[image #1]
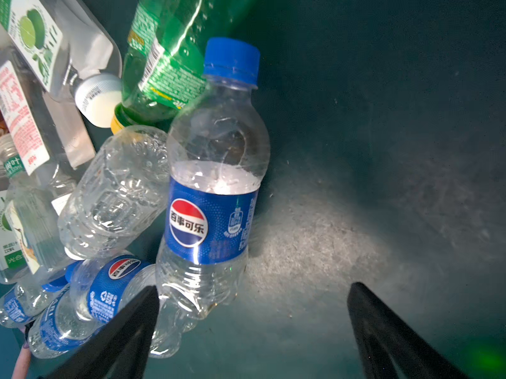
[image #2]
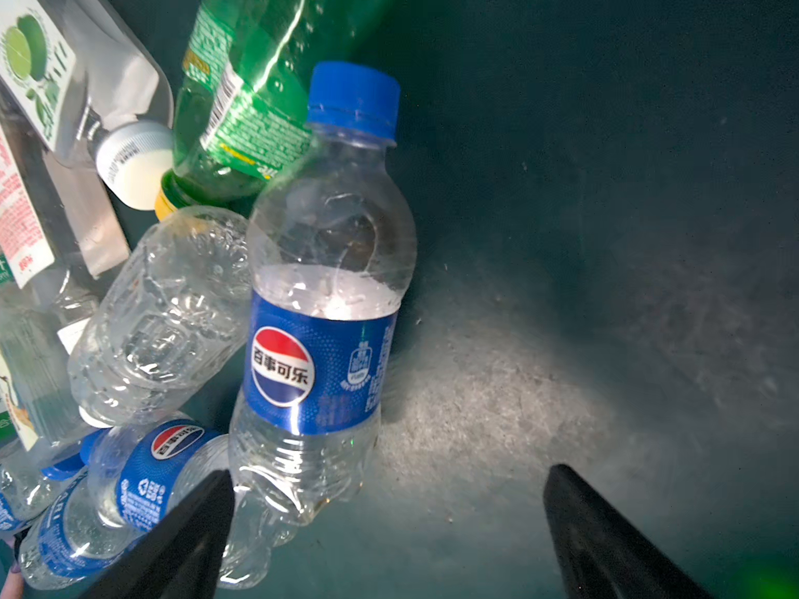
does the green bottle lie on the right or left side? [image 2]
left
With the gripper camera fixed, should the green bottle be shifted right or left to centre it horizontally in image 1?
right
